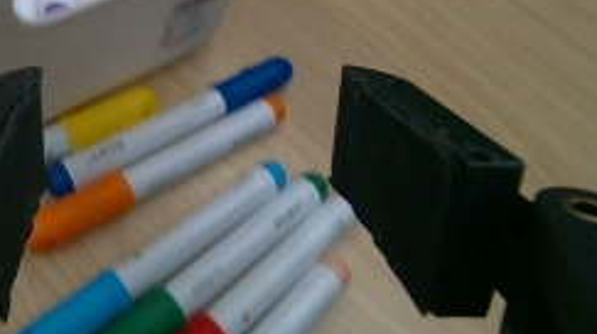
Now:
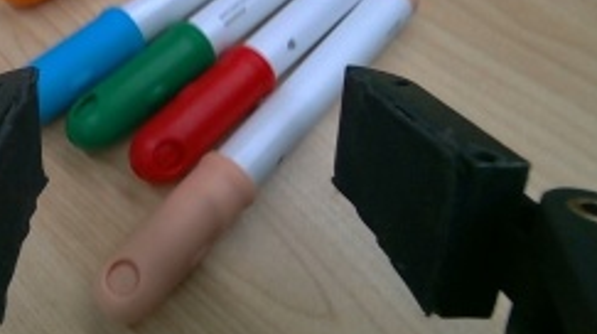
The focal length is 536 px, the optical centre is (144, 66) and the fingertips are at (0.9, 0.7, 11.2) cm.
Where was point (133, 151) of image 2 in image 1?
out of view
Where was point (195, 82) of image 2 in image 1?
out of view
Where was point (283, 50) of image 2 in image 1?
[238, 322]
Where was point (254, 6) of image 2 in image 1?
[218, 278]
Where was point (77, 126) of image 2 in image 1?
out of view
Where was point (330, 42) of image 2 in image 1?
[274, 317]
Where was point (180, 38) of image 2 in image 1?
[157, 303]
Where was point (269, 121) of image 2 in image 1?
out of view
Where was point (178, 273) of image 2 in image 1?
out of view
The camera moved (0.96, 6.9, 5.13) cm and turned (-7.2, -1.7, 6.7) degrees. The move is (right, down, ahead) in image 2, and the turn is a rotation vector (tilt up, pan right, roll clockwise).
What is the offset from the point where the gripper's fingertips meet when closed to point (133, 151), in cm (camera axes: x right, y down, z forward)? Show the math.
Match in image 1: out of view, so can't triangulate
Depth by eye ≈ 14.0 cm
Right of the camera = (x - centre x) × depth / focal length = (133 - 144) × 14.0 / 536 = -0.3 cm
Down from the camera = (y - centre y) × depth / focal length = (151 - 66) × 14.0 / 536 = 2.2 cm
From the fingertips = (right, down, depth) - fingertips = (-0.3, 2.2, 14.0) - (0.9, 0.7, 11.2) = (-1.2, 1.5, 2.8) cm
If I closed now, would that point be between the fingertips? no
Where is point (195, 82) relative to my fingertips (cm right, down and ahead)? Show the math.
Match in image 1: out of view, so can't triangulate
Depth by eye ≈ 15.1 cm
Right of the camera = (x - centre x) × depth / focal length = (195 - 144) × 15.1 / 536 = 1.4 cm
Down from the camera = (y - centre y) × depth / focal length = (82 - 66) × 15.1 / 536 = 0.5 cm
From the fingertips = (right, down, depth) - fingertips = (1.4, 0.5, 15.1) - (0.9, 0.7, 11.2) = (0.5, -0.2, 3.9) cm
If I closed now, would that point be between the fingertips? no
